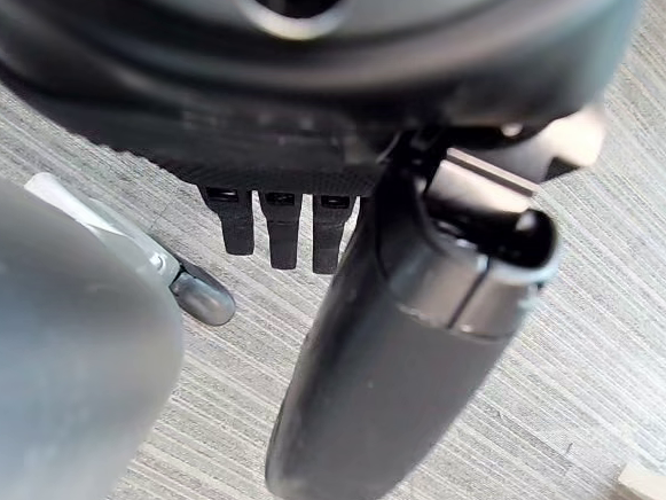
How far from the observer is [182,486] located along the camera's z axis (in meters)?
0.576

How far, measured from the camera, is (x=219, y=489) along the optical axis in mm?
586

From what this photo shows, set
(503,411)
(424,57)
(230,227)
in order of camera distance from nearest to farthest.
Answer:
(424,57) → (230,227) → (503,411)

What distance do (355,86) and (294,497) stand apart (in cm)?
9.3

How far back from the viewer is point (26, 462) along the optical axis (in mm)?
118

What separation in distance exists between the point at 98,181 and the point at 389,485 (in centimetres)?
64.1

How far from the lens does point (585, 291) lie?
73.8cm

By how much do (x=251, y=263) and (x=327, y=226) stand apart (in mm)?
487

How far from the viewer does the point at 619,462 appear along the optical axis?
0.742 m

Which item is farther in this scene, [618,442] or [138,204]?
[618,442]

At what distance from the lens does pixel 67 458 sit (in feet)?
0.446

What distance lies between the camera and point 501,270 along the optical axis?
0.166 ft

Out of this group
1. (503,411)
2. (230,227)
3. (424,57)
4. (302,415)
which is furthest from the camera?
(503,411)

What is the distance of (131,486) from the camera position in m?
0.561

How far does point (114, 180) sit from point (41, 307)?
1.647 ft

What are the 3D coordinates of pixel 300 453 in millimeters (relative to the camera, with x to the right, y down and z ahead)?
(-7, 47, 77)

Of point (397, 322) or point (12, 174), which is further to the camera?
point (12, 174)

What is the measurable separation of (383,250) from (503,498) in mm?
877

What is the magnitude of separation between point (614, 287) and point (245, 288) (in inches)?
31.05

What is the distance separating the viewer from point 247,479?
0.595 metres

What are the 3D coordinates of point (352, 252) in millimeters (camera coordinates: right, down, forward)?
(4, 1, 63)

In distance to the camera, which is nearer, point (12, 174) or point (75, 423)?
point (75, 423)

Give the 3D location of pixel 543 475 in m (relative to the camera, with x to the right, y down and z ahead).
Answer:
(0.446, 0.477, 0.702)
